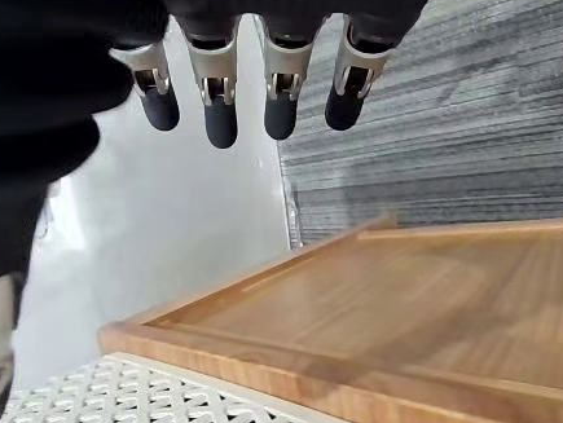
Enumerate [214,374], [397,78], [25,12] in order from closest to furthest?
[25,12] < [214,374] < [397,78]

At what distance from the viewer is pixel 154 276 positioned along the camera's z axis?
0.457 metres

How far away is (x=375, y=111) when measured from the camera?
58.8 centimetres

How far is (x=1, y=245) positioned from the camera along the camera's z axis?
0.208 ft

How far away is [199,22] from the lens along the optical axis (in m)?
0.086

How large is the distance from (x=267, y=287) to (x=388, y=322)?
0.137m

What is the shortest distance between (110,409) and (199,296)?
0.131 m

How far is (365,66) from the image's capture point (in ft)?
0.440

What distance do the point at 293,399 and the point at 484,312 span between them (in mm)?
129

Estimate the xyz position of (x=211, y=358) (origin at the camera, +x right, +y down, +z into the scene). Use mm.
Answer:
(-37, 78, 211)

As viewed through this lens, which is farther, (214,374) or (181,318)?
(181,318)

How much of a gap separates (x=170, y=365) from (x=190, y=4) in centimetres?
21.6

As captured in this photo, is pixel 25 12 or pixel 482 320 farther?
pixel 482 320

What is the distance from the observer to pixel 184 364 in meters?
0.228

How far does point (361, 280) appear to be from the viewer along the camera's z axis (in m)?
0.340

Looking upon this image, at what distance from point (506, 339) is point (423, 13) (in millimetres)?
467

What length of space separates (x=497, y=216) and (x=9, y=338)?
52.4 centimetres

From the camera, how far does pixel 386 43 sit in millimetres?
113

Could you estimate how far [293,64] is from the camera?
0.426 ft

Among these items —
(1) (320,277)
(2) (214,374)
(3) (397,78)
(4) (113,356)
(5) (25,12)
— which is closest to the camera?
(5) (25,12)

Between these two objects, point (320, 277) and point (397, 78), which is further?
point (397, 78)

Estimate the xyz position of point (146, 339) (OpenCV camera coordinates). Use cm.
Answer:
(-8.8, 8.4, 25.9)

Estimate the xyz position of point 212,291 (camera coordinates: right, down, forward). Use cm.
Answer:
(-5.6, 6.6, 32.4)
